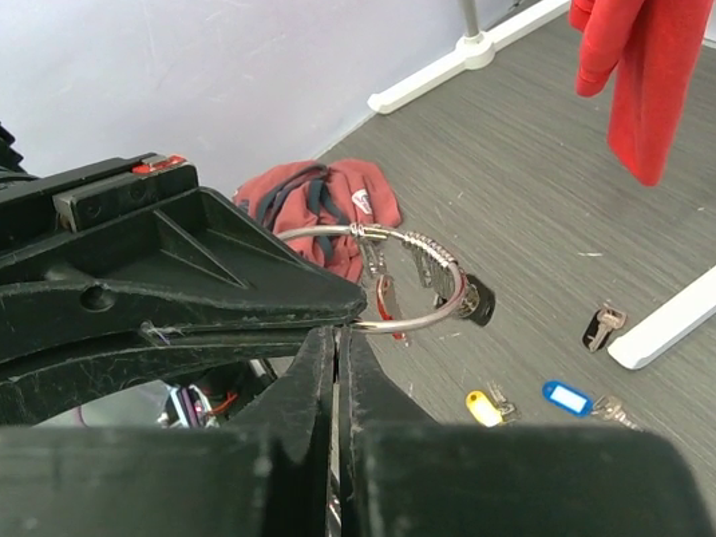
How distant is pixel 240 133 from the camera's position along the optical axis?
82.7cm

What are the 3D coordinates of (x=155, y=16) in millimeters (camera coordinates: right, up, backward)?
(-260, 324, -670)

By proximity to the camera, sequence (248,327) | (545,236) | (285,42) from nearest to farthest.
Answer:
1. (248,327)
2. (545,236)
3. (285,42)

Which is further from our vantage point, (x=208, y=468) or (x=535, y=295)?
(x=535, y=295)

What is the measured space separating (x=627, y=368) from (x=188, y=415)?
511 millimetres

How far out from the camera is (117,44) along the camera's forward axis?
26.25 inches

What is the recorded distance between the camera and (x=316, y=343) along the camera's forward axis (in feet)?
0.425

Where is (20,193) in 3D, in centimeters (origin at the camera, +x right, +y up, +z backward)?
(-10.3, 2.3, -15.6)

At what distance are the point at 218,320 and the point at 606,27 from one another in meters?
0.340

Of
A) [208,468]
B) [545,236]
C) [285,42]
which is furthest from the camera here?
[285,42]

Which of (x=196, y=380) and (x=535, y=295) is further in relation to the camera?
(x=196, y=380)

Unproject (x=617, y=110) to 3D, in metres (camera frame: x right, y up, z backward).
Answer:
(0.229, 0.139, -0.468)

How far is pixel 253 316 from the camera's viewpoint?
160mm

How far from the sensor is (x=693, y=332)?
50.8 cm

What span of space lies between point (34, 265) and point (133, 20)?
0.633 m

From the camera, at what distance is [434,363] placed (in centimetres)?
58.6

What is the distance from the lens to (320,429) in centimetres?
8.0

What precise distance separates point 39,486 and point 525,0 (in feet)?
3.424

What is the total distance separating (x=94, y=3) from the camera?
24.72 inches

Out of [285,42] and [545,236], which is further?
[285,42]

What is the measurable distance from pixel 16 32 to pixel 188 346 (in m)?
0.641

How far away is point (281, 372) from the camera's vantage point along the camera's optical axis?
0.650m

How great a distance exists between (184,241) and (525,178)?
58.3cm
